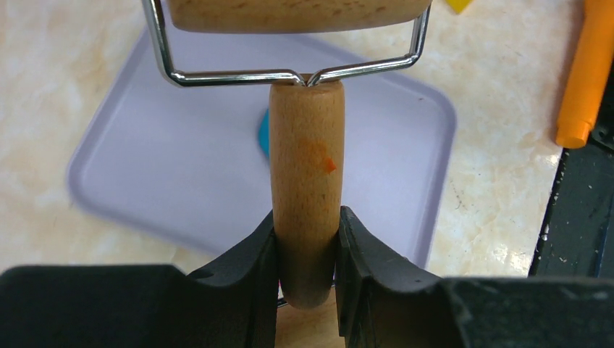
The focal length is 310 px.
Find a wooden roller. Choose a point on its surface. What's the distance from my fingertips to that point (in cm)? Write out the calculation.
Where the fingertips would meet: pixel (312, 214), depth ≈ 14.9 cm
Wooden roller: pixel (308, 108), depth ≈ 8.7 cm
Forward = object depth − fingertip depth = 8.7 − 14.9 = -6.2 cm
Right of the fingertips ≈ -0.1 cm
Down from the fingertips ≈ -3.8 cm
Total distance = √(forward² + right² + down²) = √((-6.2)² + (-0.1)² + (-3.8)²) = 7.3 cm
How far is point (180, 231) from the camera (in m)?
0.257
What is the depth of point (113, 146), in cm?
26.2
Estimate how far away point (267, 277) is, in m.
0.074
